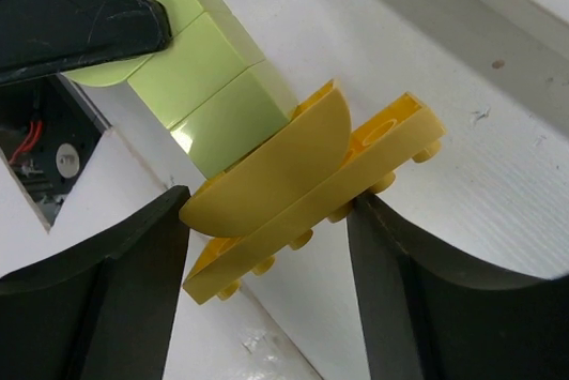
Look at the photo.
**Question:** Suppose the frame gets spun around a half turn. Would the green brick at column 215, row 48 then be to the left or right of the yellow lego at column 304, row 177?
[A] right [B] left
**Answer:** [A]

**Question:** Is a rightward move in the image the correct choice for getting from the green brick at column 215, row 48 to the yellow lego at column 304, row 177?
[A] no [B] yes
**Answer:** [B]

